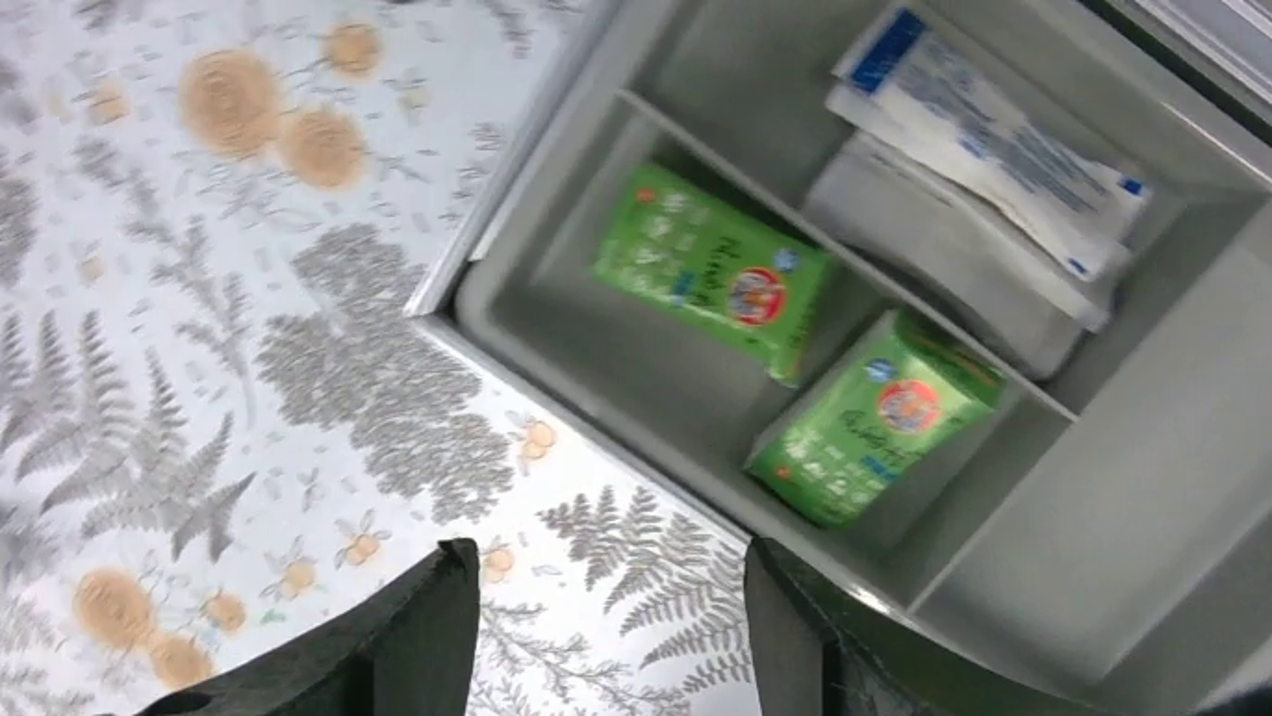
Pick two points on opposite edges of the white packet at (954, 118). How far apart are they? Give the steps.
True span ≈ 8.4 cm
Opposite edges: (853, 48), (1125, 235)
Apparent span = √((1125 - 853)² + (235 - 48)²) = 330 px
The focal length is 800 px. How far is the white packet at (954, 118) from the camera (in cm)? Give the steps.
Distance from the camera = focal length · true span / apparent span = 800 · 8.4 / 330 = 20.4 cm
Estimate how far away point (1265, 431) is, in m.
0.23
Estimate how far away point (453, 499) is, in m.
0.35
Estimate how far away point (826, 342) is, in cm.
23.0
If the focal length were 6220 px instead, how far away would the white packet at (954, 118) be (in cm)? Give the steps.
Distance from the camera = focal length · true span / apparent span = 6220 · 8.4 / 330 = 158.3 cm
